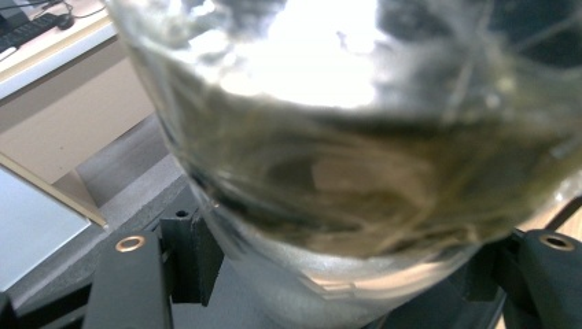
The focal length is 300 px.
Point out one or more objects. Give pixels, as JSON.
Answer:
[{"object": "round clear glass jar", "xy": [343, 156]}]

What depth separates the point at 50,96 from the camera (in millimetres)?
1606

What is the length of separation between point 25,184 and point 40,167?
0.443ft

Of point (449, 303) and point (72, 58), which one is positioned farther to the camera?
point (72, 58)

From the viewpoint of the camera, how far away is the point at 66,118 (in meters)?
1.700

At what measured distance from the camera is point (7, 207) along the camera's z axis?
5.386ft

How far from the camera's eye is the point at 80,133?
5.852 ft

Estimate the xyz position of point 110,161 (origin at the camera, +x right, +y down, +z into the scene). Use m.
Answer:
(-1.261, -0.026, 2.068)

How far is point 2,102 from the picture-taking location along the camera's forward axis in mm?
1495

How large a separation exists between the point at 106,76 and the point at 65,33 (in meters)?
0.276

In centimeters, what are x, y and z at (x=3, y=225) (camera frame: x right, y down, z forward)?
(-161.7, 34.2, 166.5)

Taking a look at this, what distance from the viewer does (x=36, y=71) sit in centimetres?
149.8

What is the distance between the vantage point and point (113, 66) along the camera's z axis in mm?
1726

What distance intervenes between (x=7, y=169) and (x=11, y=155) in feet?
0.268

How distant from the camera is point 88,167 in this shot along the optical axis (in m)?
2.071

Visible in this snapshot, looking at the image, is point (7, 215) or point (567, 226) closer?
point (567, 226)

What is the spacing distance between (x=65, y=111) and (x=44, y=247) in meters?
0.882
